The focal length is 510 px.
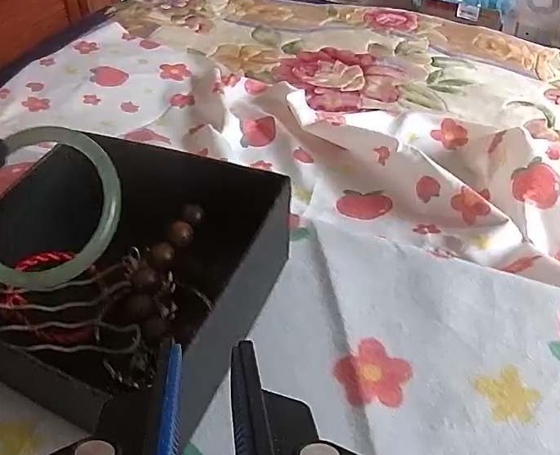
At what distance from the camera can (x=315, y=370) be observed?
21.9 centimetres

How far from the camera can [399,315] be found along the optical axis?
0.792 feet

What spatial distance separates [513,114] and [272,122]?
488 millimetres

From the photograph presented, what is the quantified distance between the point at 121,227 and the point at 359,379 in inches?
5.94

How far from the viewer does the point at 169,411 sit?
0.294ft

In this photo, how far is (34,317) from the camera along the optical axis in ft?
0.735

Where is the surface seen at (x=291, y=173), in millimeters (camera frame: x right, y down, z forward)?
(17, -81, 755)

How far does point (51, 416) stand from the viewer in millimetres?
196

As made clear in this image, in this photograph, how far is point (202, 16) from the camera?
1.193 meters

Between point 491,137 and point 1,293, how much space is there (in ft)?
2.492

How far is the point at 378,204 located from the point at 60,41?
82.4 centimetres

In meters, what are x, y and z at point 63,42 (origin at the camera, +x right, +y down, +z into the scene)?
(-0.481, -0.426, 1.018)

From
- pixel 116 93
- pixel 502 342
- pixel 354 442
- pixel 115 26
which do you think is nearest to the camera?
pixel 354 442

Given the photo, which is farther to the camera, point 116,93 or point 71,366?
point 116,93

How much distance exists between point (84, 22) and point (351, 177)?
83.9 cm

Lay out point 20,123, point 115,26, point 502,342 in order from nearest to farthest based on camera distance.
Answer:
1. point 502,342
2. point 20,123
3. point 115,26

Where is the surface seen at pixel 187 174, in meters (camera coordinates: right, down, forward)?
(-0.044, -0.026, 0.241)

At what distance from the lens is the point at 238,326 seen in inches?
8.27

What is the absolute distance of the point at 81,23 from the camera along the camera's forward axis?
1.140 m

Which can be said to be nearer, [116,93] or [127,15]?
[116,93]

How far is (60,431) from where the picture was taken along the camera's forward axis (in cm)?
19.1

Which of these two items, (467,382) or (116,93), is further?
(116,93)

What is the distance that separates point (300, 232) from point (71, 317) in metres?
0.131
